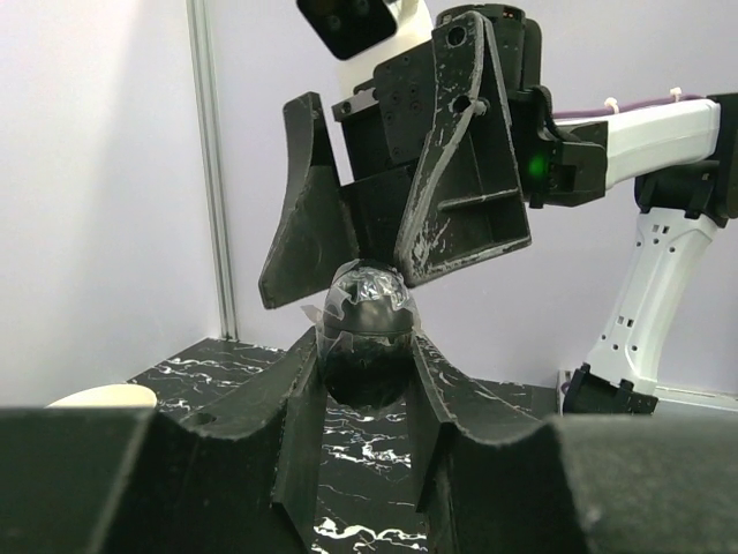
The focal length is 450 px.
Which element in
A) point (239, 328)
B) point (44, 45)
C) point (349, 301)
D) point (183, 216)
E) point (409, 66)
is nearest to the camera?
point (349, 301)

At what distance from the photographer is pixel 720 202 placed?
435 millimetres

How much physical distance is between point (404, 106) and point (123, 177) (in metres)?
0.730

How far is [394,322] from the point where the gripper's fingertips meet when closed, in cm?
3.8

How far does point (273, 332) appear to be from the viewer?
1.041m

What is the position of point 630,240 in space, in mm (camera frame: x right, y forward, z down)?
(429, 737, -67)

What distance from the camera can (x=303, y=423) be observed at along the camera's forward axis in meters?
0.081

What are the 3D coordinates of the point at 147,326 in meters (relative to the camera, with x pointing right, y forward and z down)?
(-0.433, 0.866, 0.087)

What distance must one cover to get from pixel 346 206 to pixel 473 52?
0.096m

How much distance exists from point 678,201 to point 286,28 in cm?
73.1

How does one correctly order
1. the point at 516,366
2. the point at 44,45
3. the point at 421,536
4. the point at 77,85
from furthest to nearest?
the point at 516,366
the point at 77,85
the point at 44,45
the point at 421,536

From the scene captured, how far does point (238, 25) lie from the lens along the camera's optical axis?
2.875 feet

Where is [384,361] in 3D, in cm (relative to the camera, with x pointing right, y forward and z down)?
(0.4, 11.4, 2.0)

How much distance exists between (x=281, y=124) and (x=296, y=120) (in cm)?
71.5

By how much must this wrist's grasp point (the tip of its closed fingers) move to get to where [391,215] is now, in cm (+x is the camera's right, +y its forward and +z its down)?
(1.3, 8.3, -5.3)

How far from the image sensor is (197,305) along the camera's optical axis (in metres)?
0.993

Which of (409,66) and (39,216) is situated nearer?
(409,66)

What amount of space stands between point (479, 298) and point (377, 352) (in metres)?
0.761

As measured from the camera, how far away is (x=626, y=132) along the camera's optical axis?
356 millimetres

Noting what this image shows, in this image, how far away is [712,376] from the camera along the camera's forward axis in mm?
752

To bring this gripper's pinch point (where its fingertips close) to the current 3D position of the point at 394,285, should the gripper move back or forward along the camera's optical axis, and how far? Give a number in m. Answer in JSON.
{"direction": "back", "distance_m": 0.027}

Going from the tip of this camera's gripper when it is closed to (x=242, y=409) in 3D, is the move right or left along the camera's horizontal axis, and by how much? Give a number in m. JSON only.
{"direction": "left", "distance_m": 0.021}

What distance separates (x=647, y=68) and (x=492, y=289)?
1.375ft

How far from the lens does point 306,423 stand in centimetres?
8.4

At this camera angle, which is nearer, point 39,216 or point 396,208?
point 396,208

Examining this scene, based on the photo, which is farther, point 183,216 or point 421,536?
point 183,216

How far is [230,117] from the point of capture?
0.934 m
